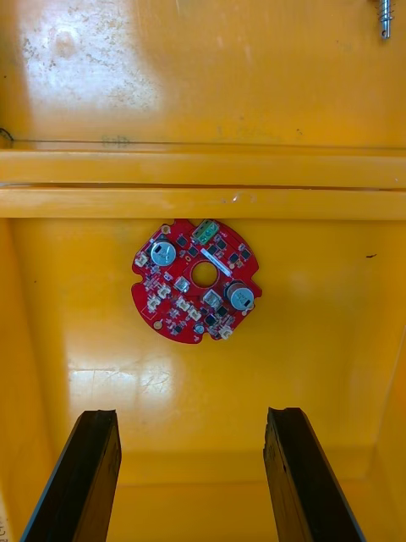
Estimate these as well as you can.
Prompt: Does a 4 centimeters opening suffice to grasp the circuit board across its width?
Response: No

